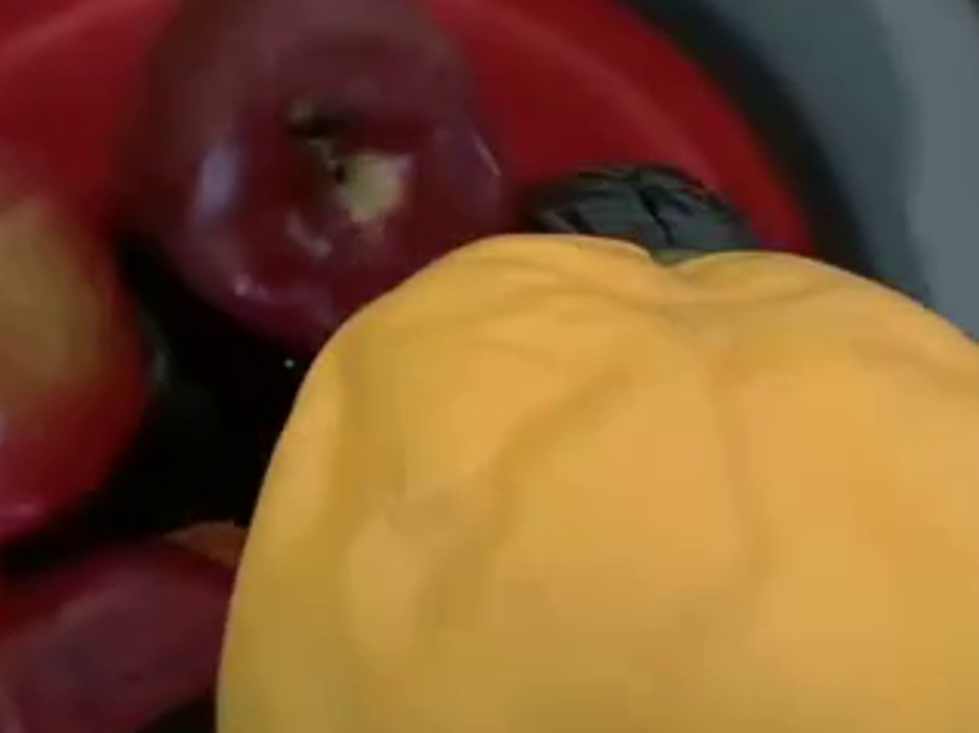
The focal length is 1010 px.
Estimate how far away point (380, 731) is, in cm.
6.9
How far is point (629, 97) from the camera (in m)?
0.19
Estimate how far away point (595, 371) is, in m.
0.08
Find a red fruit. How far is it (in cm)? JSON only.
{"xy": [318, 180], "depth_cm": 13.6}
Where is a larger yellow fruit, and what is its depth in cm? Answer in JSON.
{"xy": [666, 691], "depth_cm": 6.9}
